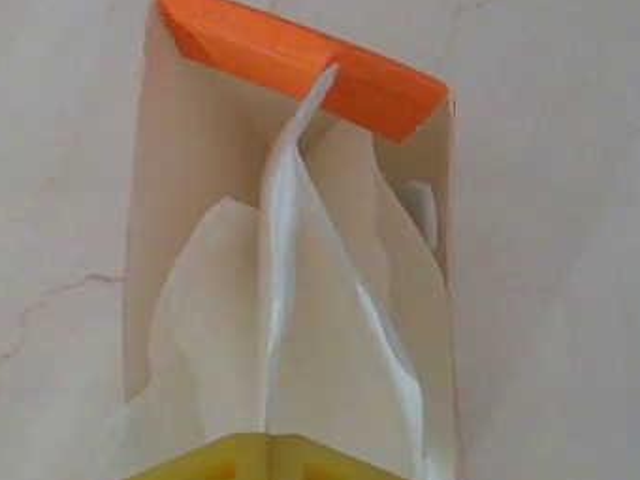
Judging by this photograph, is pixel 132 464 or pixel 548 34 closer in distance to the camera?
pixel 132 464

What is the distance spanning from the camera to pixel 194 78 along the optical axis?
135mm

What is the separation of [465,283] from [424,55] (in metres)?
0.078

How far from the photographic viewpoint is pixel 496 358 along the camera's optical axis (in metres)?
0.246

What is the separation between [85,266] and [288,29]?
0.149 m

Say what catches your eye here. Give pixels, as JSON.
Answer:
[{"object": "white coffee filter", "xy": [296, 302]}]

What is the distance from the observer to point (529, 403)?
0.806 ft

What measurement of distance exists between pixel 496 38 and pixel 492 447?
0.136 metres

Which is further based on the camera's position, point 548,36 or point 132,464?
point 548,36

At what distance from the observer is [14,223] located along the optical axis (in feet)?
0.787

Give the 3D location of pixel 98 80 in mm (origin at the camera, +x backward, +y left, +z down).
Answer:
(-246, 76, -55)

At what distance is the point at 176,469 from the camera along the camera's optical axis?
0.262 ft

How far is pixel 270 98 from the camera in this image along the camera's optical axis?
139 mm

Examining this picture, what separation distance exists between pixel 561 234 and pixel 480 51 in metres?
0.067

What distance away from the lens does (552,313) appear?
24.9 centimetres

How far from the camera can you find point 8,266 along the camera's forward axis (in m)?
0.238

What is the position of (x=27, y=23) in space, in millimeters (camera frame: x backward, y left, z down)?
(-246, 102, -75)
